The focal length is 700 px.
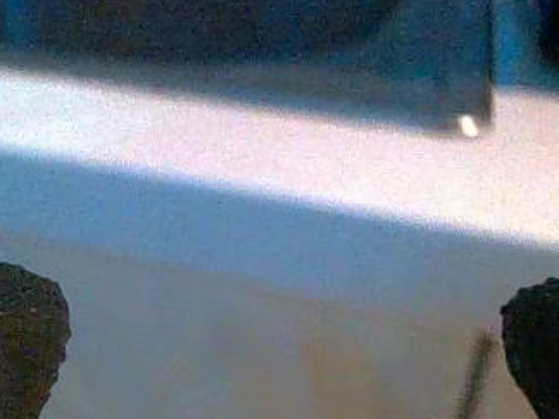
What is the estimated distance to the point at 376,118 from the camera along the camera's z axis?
10.38 inches

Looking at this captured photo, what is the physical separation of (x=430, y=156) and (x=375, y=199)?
37 mm

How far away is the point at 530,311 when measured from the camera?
100 mm

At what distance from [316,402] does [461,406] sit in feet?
0.171

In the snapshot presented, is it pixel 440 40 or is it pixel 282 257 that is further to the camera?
pixel 440 40

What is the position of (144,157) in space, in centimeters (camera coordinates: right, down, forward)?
(-4.5, -1.7, 22.9)

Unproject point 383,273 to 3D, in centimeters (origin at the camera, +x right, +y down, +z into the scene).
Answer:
(3.2, 1.9, 21.2)

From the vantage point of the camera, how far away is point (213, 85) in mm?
288

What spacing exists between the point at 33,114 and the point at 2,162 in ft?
0.108

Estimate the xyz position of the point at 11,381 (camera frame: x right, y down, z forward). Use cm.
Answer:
(-3.2, 2.1, 8.1)

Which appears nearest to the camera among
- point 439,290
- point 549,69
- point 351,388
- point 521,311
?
point 521,311

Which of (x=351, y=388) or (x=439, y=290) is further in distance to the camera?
(x=351, y=388)

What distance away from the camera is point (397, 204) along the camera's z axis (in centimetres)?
21.0

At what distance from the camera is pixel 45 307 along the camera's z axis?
9.1 cm

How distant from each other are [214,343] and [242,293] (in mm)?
30

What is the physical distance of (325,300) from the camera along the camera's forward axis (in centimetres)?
22.3

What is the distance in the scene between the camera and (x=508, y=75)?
1.023 feet

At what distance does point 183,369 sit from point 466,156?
0.130m

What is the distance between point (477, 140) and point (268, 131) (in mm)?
74

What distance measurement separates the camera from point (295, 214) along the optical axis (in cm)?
21.1

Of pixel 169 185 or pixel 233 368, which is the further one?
pixel 233 368

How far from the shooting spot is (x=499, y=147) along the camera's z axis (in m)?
0.247

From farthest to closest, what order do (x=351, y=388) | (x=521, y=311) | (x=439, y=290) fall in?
(x=351, y=388), (x=439, y=290), (x=521, y=311)
